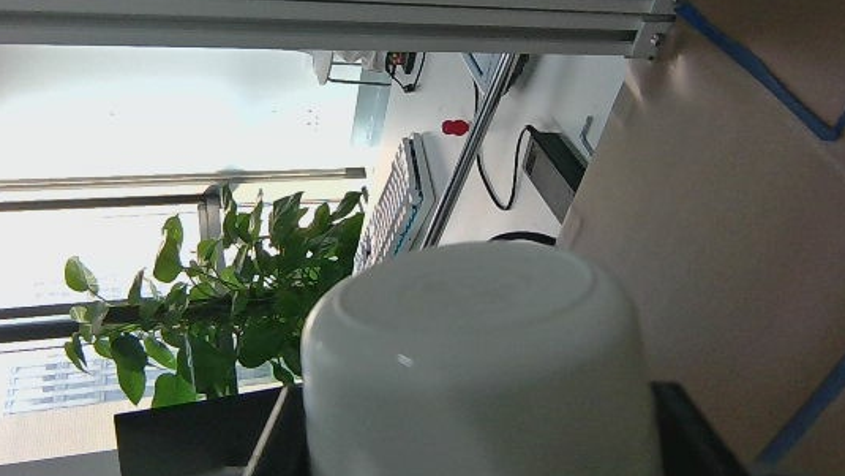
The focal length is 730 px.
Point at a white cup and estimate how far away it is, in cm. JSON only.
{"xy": [477, 396], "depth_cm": 10.4}
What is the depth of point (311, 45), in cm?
40.3
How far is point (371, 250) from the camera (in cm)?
136.1
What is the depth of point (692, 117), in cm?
46.2
